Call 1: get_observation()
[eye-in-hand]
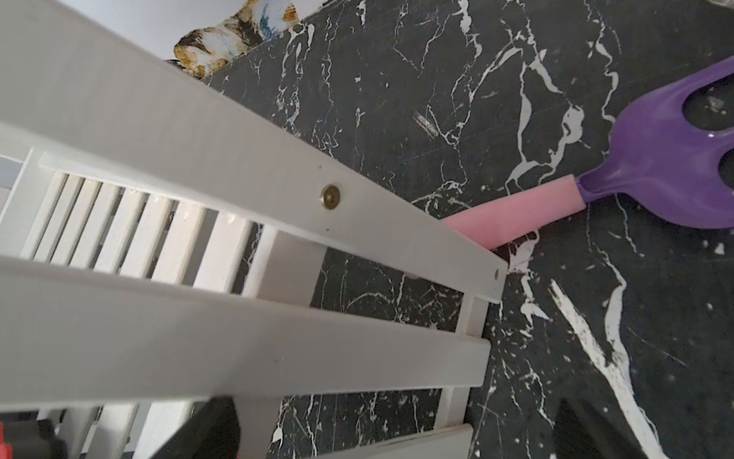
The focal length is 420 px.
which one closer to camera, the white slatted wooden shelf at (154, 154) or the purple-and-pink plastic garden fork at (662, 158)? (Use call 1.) the white slatted wooden shelf
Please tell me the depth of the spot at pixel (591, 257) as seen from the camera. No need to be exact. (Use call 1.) around 8 inches
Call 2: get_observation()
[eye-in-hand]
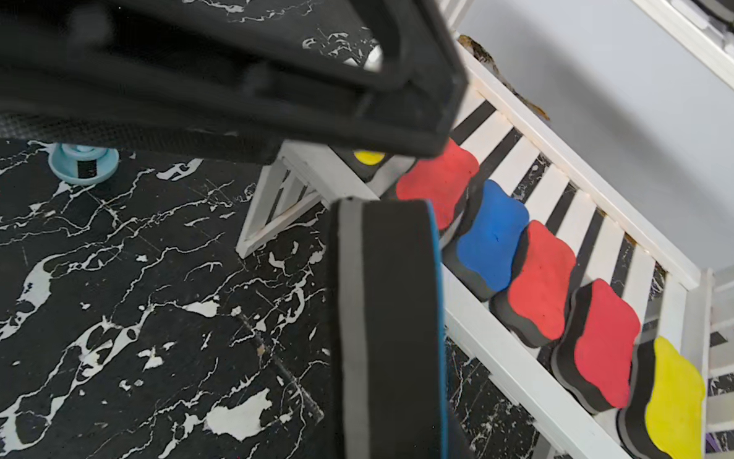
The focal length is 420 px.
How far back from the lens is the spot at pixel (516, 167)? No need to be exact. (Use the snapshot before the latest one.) around 9 inches
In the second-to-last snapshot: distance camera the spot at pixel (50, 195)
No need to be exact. around 11 inches
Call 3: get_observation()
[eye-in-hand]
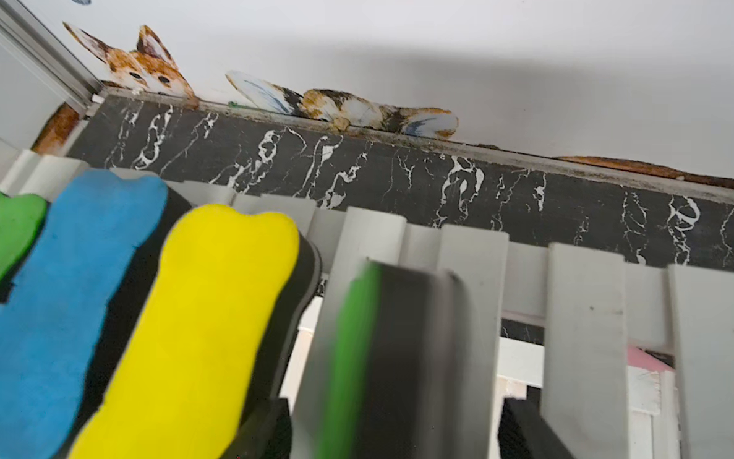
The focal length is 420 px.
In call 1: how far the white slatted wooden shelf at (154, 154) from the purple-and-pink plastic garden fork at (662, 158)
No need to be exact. around 8 inches
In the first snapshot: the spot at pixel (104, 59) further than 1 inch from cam yes
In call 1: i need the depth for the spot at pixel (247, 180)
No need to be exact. around 4 inches
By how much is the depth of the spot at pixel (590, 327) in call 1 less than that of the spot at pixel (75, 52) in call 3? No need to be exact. 15 inches
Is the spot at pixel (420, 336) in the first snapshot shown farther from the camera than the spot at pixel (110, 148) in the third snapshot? no
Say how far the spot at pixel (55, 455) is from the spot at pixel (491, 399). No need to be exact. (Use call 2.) around 12 inches
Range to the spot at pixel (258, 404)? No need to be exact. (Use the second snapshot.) around 12 inches
